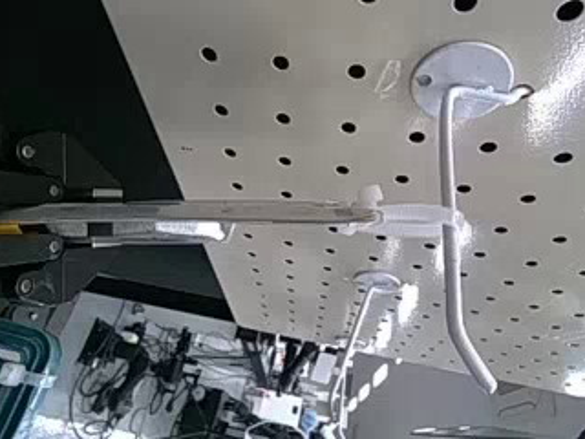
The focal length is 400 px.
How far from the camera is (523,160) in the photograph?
16.7cm

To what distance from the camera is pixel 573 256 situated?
0.716 feet

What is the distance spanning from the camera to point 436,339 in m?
0.377

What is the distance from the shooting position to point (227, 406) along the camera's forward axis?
375.1cm

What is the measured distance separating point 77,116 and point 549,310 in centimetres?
35.7

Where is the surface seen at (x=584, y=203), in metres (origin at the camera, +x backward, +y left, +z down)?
(-0.182, -0.132, -0.007)

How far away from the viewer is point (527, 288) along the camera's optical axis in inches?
10.14

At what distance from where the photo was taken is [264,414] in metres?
4.013

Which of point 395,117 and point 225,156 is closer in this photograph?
point 395,117

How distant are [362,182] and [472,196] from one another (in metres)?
0.053

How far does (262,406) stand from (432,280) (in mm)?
4201

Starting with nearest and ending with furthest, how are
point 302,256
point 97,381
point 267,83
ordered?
point 267,83, point 302,256, point 97,381

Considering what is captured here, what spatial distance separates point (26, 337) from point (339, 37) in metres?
0.169

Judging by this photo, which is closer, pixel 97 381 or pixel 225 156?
pixel 225 156

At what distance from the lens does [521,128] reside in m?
0.155

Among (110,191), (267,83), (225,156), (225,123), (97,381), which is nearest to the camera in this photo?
(110,191)

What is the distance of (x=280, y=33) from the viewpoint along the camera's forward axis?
14.2cm

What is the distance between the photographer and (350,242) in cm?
25.6

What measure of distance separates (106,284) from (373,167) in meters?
0.448

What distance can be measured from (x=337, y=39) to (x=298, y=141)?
5.6 cm

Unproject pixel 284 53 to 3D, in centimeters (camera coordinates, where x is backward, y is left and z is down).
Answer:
(-14.8, 0.3, -6.2)

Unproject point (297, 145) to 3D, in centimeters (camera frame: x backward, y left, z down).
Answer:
(-18.9, -0.2, -3.5)

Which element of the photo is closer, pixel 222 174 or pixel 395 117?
pixel 395 117
